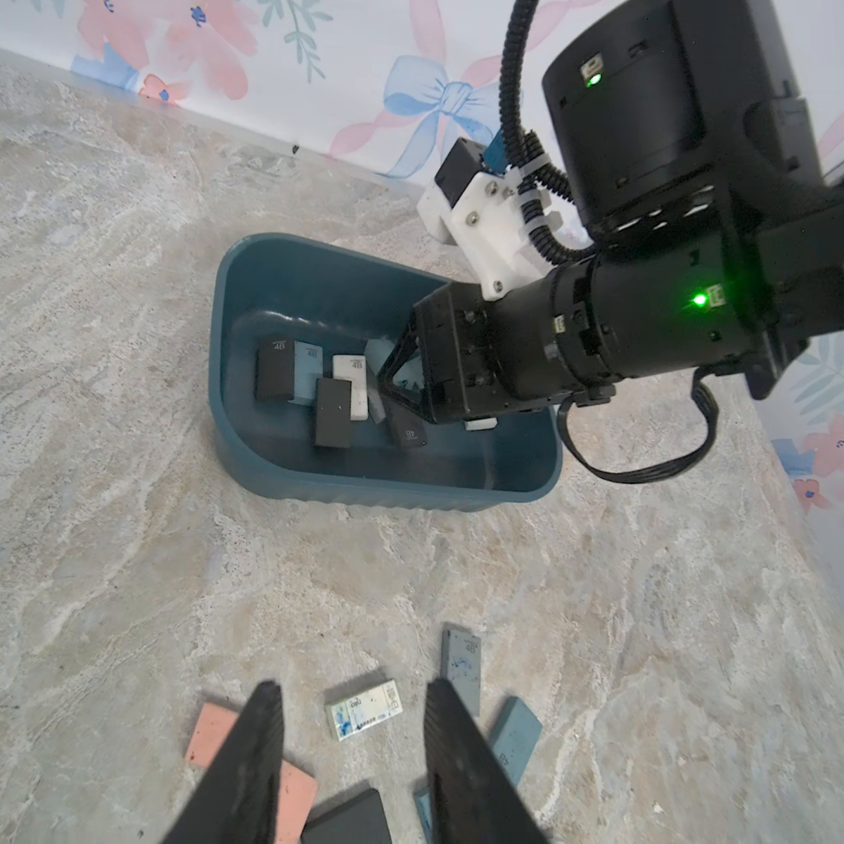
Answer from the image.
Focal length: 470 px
jaw tips to the white eraser at (368, 707) forward along the gripper's axis (centimeters):
10.9
the labelled eraser at (275, 364) from gripper fingertips (centimeters):
25.4
Cam-frame end effector up/down to face the white eraser at (368, 707):
down
